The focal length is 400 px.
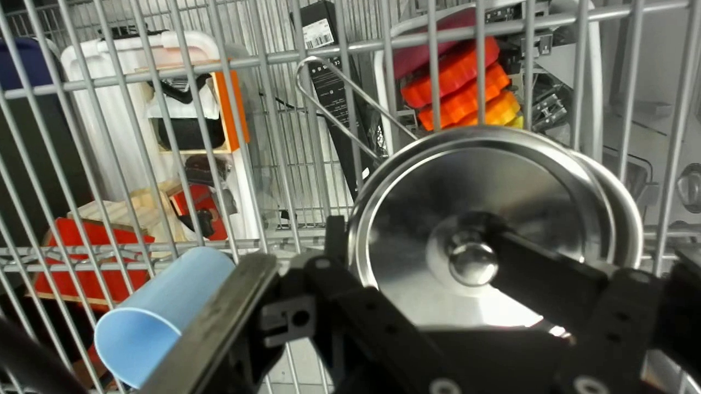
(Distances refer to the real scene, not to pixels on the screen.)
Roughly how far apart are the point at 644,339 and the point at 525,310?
0.285ft

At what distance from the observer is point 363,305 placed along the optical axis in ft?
0.31

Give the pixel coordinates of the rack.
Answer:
(285, 56)

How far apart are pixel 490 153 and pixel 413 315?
79 mm

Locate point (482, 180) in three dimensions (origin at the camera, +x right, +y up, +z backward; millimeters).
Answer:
(54, 8, -165)

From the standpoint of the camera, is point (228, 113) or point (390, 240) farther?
point (228, 113)

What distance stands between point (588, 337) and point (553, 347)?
0.041 ft

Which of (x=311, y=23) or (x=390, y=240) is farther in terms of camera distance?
(x=311, y=23)

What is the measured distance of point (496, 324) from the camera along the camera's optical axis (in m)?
0.18

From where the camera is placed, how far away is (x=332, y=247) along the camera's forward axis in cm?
13.3

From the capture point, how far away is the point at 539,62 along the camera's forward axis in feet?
1.93

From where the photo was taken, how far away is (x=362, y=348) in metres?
0.09

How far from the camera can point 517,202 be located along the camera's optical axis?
16.5 centimetres

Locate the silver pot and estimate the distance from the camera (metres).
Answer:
(626, 219), 0.156 metres

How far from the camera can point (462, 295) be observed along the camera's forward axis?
6.96 inches

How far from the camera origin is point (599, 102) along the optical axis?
0.58 meters

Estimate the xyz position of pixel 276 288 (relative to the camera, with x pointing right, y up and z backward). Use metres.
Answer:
(-0.021, -0.025, -0.114)

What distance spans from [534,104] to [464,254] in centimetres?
54.8

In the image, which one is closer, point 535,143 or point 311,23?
point 535,143

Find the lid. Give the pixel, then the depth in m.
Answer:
[465, 186], 0.166 m
